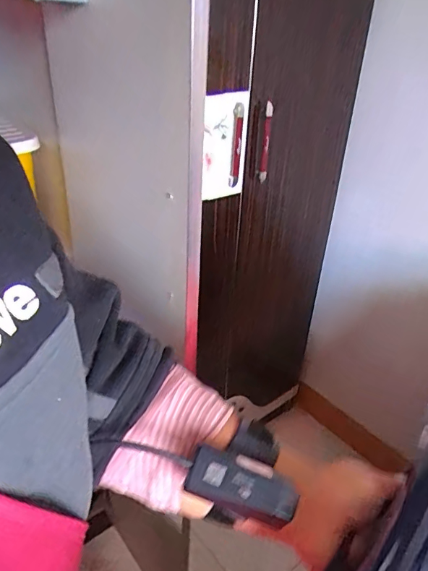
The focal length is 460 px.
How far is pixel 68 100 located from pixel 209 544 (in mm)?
1144

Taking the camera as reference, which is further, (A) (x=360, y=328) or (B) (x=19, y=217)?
(A) (x=360, y=328)

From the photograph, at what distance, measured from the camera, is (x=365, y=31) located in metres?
0.608

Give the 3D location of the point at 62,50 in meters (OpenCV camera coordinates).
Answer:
(-0.201, -0.311, 0.605)

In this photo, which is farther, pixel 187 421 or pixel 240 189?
pixel 240 189

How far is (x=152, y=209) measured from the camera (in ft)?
1.766

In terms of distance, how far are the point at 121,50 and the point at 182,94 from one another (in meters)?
0.146

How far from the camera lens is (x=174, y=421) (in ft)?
1.082

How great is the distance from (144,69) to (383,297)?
3.292ft

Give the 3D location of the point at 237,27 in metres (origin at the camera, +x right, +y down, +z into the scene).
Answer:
(0.040, -0.444, 0.782)

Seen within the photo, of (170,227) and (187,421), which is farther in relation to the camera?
(170,227)

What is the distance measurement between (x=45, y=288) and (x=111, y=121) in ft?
1.387

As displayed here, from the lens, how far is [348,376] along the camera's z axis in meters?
1.370

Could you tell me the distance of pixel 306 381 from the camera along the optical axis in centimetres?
148.2

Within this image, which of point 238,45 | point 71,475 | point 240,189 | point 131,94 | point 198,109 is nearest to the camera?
point 71,475

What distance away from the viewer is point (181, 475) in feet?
1.039

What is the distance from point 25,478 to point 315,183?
1.079 meters

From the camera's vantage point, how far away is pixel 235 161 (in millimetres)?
886

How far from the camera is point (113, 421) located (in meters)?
0.303

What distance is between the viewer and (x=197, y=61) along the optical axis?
39.2 cm

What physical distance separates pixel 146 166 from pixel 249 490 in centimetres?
37.5

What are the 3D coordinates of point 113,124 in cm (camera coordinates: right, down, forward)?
(-12.5, -19.9, 56.4)

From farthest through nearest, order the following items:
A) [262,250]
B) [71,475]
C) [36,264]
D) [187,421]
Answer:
[262,250] > [187,421] > [71,475] > [36,264]
